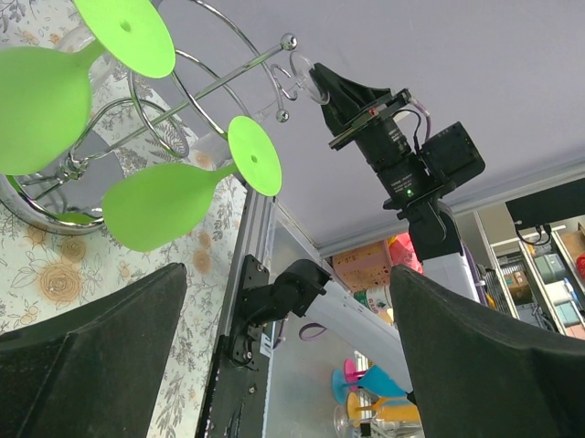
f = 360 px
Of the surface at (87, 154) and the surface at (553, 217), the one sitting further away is the surface at (553, 217).
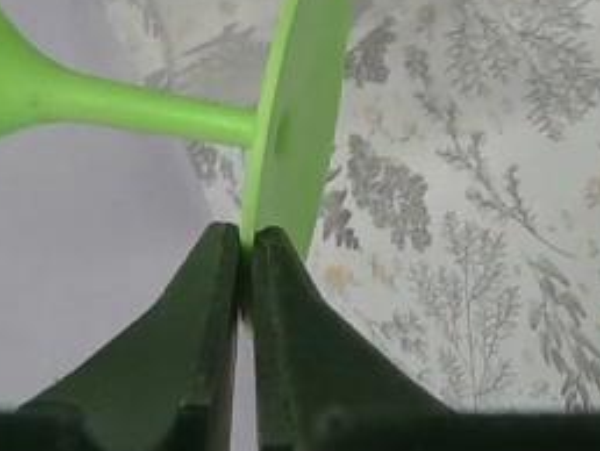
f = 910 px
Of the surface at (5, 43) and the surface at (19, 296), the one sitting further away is the surface at (19, 296).
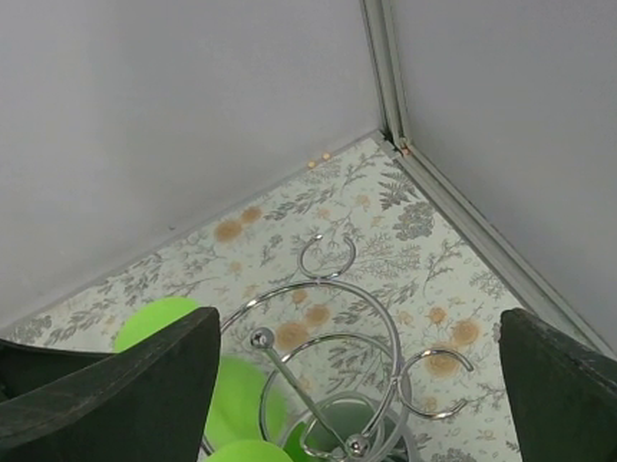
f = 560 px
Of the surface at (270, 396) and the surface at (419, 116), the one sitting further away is the surface at (419, 116).
